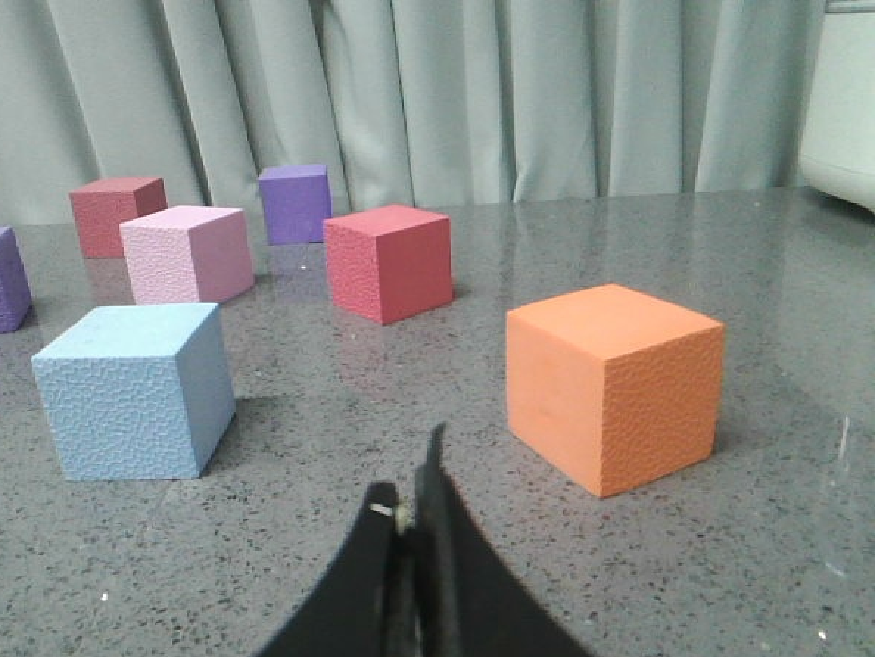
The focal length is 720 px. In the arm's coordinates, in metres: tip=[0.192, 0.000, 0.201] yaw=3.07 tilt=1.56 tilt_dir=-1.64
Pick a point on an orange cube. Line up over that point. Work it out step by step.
Orange cube: pixel (613, 383)
Spot straight below the gripper: below the image
Gap right in the image ~ 0.068 m
Gap up in the image ~ 0.141 m
Image right, in the arm's axes = (cos(yaw), sin(yaw)) = (cos(3.07), sin(3.07)) = (-0.997, 0.072)
Image up, in the arm's axes = (-sin(yaw), cos(yaw)) = (-0.072, -0.997)
Move = gap right * image right + gap up * image up = 0.068 * (-0.997, 0.072) + 0.141 * (-0.072, -0.997) = (-0.078, -0.136) m
Target = tip + move = (0.192, 0.000) + (-0.078, -0.136) = (0.114, -0.136) m
Length of the move = sqrt((-0.078)**2 + (-0.136)**2) = 0.157 m
Already lined up (within 0.02 m)? 0.157 >= 0.02, so no
